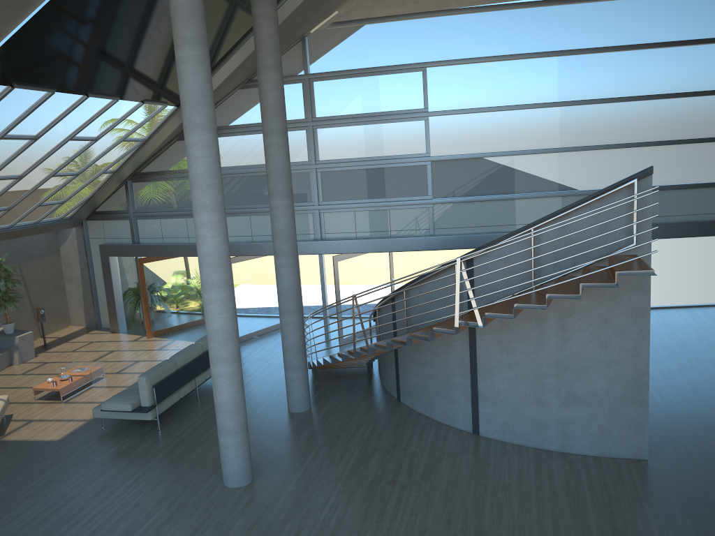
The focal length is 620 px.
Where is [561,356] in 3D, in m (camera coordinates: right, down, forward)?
(2.58, 1.12, 7.86)

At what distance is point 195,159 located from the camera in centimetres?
707

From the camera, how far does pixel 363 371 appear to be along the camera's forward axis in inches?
460

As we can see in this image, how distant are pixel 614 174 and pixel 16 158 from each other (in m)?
11.1

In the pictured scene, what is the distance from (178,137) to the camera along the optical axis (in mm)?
14168

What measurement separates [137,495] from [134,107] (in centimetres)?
686

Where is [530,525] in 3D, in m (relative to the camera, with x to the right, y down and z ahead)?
(1.84, 2.73, 6.58)

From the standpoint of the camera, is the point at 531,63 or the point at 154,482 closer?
the point at 154,482

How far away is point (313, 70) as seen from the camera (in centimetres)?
1294

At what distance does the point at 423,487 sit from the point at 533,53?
28.5ft

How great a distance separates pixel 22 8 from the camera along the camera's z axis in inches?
278

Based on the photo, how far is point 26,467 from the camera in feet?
28.6

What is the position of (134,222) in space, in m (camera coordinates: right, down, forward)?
(-5.46, -1.12, 15.16)

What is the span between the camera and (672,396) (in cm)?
960

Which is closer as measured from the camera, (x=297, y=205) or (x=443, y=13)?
(x=443, y=13)

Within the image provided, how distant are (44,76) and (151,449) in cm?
547

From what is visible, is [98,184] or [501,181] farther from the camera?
[98,184]

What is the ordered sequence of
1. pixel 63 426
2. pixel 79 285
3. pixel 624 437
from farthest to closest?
pixel 79 285, pixel 63 426, pixel 624 437

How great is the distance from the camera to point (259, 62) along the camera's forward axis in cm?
908

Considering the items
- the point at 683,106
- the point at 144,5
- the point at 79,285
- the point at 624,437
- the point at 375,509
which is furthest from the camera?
the point at 79,285

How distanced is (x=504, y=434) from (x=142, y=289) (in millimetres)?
9742

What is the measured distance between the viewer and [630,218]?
23.9 feet

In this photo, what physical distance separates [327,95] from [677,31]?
22.8 feet
